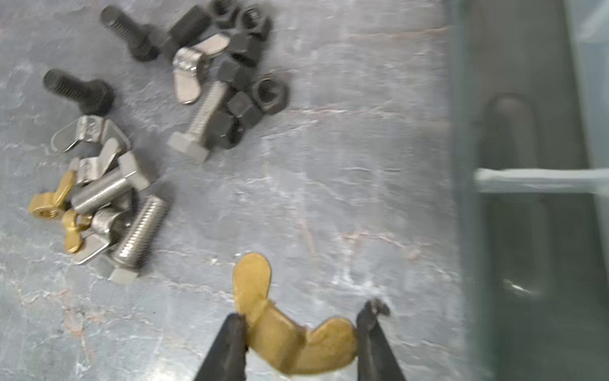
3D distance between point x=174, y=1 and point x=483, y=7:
21.5cm
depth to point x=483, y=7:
18.8cm
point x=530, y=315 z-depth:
17.2cm
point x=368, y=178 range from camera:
19.8cm
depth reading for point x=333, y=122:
20.6cm
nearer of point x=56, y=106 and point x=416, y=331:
Point x=416, y=331
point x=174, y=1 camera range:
24.7cm
